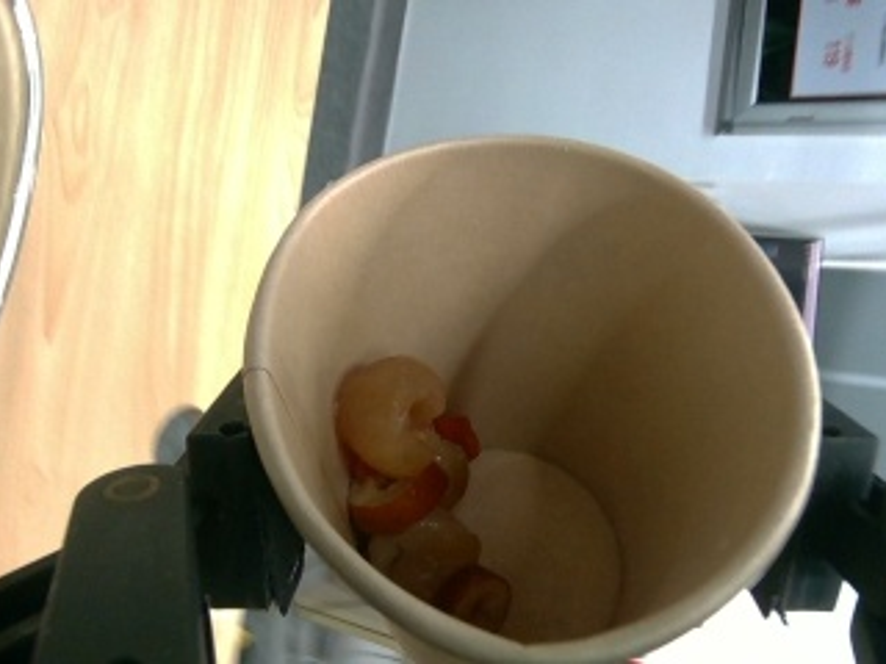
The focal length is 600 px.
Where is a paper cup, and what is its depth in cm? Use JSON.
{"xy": [524, 261], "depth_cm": 11.8}
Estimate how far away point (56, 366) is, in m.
0.310
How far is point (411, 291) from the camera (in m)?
0.117
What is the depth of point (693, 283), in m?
0.093
